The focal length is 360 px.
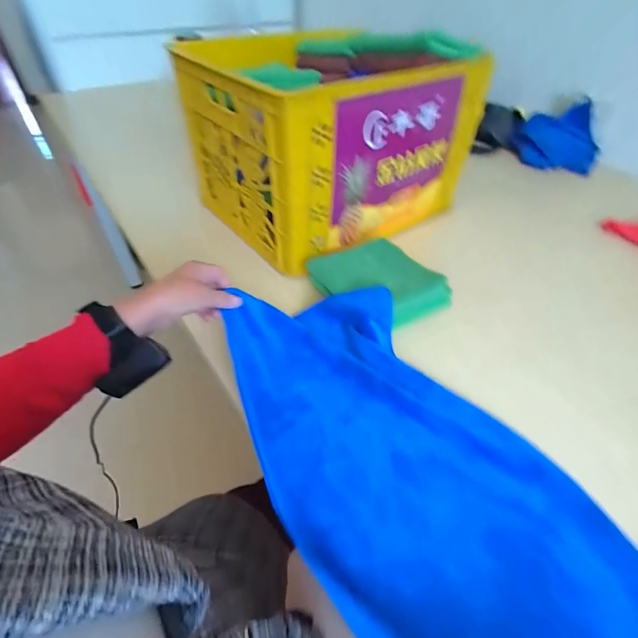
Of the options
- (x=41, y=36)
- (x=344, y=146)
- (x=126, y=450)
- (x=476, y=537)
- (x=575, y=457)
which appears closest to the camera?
(x=476, y=537)

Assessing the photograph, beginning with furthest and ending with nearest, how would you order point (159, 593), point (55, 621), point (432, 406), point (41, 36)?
point (41, 36), point (432, 406), point (159, 593), point (55, 621)

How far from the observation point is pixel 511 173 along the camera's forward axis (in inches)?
36.19

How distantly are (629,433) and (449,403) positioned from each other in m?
0.252

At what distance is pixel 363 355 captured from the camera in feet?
1.608

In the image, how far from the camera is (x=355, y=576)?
0.322 meters

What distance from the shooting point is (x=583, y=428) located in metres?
0.502

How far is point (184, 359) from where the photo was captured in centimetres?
63.6

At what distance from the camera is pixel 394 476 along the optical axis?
0.397m

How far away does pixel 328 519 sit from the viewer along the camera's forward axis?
0.364 m

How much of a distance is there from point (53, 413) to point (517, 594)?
469 millimetres

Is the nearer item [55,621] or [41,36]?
[55,621]

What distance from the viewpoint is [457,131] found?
692 millimetres

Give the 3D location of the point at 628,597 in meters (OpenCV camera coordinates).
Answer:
(0.273, 0.246, 0.322)

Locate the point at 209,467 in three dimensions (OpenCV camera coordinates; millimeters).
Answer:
(-206, 279, 686)

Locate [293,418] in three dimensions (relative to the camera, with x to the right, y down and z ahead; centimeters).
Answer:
(-3.0, 11.9, 43.5)

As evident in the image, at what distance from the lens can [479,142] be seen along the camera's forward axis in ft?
4.060

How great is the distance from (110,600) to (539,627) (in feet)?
1.185

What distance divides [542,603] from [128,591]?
0.363 m

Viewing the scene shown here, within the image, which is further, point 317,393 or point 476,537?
point 317,393

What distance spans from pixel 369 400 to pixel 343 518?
13.7cm

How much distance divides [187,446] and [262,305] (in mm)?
349
